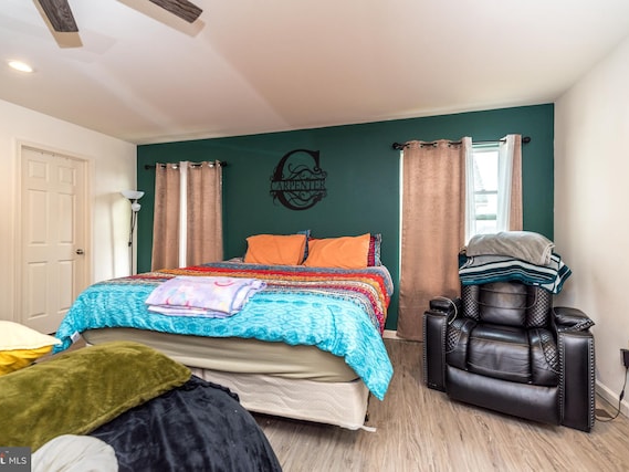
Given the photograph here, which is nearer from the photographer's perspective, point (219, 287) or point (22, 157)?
point (219, 287)

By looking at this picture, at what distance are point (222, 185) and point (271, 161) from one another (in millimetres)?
745

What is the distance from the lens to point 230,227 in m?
4.20

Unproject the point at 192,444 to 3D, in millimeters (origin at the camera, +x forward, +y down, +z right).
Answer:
(665, 445, -260)

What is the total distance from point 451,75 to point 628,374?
2.38 meters

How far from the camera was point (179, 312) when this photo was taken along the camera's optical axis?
1856 mm

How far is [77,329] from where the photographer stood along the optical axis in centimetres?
208

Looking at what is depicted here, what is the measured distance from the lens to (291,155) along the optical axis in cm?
395

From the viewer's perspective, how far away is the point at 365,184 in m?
3.69

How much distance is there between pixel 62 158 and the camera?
368cm

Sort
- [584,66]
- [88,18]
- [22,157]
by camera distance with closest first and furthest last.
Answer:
[88,18] → [584,66] → [22,157]

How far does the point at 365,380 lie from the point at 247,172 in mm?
3208

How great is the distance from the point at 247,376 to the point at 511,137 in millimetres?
3221

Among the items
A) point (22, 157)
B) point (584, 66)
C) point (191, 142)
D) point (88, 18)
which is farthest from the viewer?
point (191, 142)

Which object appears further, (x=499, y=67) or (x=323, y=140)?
(x=323, y=140)

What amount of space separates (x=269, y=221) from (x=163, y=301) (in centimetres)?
226

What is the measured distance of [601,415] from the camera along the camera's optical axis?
201cm

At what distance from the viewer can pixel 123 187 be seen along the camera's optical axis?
4.41 metres

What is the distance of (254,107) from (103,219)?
262 centimetres

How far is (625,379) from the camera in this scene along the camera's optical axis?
204 centimetres

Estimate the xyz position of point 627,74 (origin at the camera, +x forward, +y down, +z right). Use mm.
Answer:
(2065, -1038, 2009)

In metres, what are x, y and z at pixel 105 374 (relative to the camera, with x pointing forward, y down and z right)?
(0.76, 0.34, -0.51)
